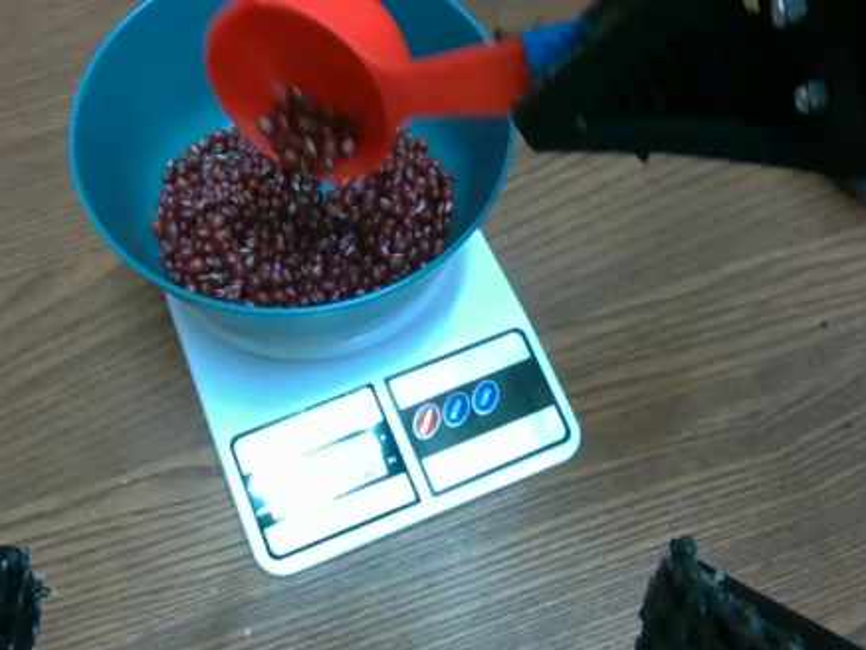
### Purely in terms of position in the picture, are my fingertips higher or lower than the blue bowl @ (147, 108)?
The fingertips are lower in the picture.

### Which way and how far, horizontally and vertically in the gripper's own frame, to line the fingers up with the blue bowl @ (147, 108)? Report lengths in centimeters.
The sideways and vertical offset from the gripper's axis to the blue bowl @ (147, 108) is 8.9 centimeters to the left and 4.7 centimeters up.

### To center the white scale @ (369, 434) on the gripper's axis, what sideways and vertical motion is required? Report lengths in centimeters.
It's 0.8 centimeters to the right and 8.2 centimeters down.

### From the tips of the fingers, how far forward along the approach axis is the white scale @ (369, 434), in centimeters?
Approximately 16.9 centimeters.

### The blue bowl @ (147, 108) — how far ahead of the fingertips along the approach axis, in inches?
9.0 inches ahead.

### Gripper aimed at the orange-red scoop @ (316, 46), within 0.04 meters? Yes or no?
no

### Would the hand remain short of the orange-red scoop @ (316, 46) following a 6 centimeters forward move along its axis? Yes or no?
yes

